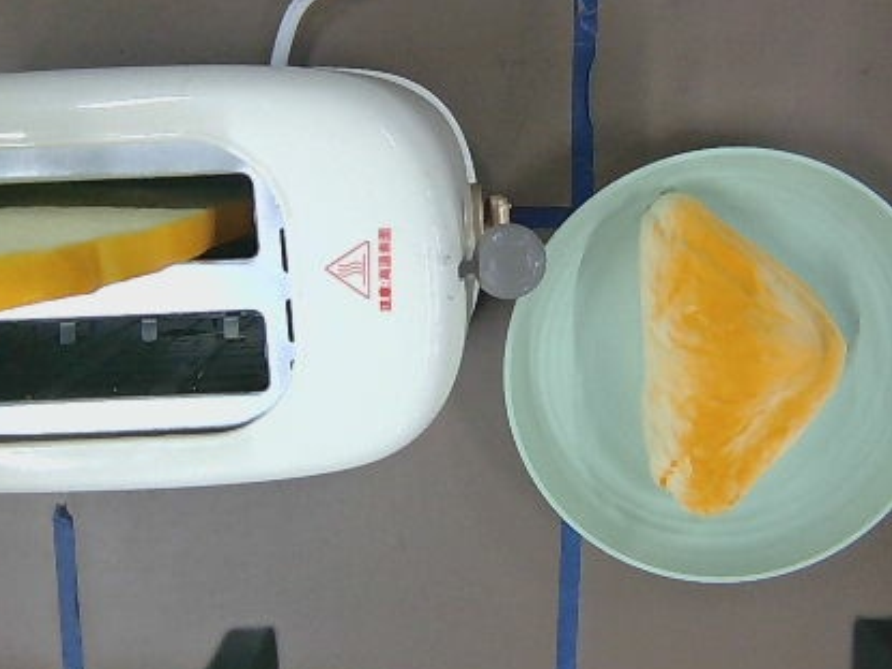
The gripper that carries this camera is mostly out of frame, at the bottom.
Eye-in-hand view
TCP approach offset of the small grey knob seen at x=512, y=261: 159 mm.
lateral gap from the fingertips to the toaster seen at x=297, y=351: 69 mm to the left.
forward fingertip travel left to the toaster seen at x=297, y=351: 142 mm.
